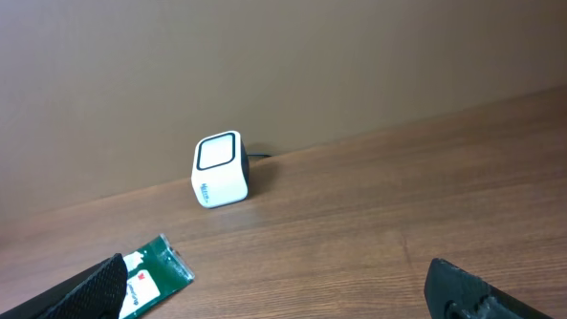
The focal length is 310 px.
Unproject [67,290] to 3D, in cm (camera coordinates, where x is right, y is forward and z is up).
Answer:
(-4.9, 6.9, -3.0)

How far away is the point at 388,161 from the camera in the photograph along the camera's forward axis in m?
0.492

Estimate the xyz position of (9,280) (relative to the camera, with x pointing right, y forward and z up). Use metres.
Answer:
(-0.466, 0.511, -0.206)

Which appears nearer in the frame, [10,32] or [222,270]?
[222,270]

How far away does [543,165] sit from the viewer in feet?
1.252

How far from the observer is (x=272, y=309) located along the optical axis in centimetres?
30.9

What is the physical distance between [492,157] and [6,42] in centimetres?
84.6

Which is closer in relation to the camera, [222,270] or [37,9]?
[222,270]

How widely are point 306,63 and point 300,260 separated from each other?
349 millimetres

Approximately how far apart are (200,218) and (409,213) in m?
0.319

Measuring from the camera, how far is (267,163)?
62.1 centimetres

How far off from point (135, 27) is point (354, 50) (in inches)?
15.29

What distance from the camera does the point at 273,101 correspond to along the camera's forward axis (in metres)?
0.591

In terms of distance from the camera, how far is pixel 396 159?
49.1cm

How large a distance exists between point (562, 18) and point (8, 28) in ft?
3.118

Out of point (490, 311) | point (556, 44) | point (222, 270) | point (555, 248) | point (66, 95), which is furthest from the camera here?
point (66, 95)

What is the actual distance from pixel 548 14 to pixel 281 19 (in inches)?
16.70

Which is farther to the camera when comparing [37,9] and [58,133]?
[58,133]

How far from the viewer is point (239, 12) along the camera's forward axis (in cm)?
52.2

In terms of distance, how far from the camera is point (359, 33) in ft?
1.729

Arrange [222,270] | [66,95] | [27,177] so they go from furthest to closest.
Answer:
[27,177] → [66,95] → [222,270]

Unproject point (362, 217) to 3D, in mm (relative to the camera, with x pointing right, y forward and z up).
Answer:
(100, 394, -73)

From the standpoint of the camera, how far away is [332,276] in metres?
0.326
